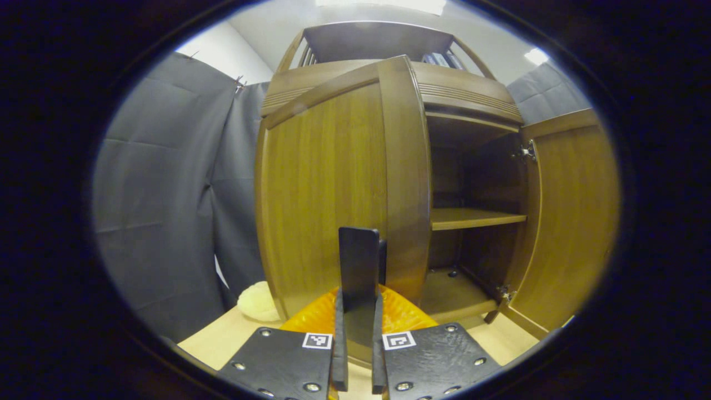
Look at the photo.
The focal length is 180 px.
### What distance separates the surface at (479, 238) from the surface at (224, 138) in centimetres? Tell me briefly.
It's about 134.6 centimetres.

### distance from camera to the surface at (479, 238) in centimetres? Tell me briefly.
Maybe 48.5 centimetres.

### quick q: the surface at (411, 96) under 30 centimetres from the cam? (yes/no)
Yes.

